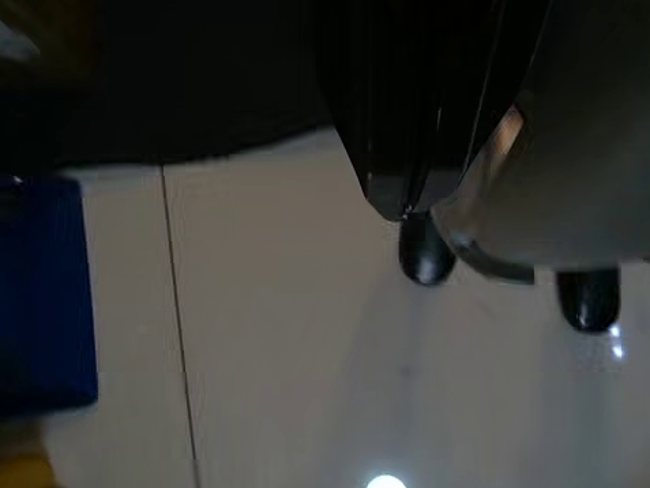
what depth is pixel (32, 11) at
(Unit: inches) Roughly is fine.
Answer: 20 inches
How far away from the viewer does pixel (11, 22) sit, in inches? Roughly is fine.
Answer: 20 inches
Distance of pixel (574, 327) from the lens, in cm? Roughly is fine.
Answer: 57 centimeters
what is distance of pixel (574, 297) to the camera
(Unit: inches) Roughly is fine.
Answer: 22 inches
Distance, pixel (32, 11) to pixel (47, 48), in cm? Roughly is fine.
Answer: 5 centimeters
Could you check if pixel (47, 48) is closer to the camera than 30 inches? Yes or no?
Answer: Yes
